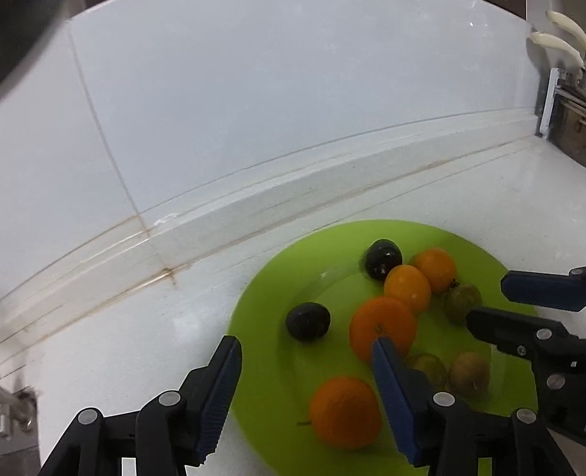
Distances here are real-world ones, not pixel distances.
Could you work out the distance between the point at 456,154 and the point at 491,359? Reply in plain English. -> Approximately 303 mm.
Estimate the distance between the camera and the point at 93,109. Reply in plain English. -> It's 167 mm away.
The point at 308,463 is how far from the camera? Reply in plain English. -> It's about 117 mm away.
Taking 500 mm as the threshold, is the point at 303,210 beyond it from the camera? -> No.
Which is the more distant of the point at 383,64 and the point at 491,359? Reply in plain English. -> The point at 383,64 is further.
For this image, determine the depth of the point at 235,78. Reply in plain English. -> About 209 mm.
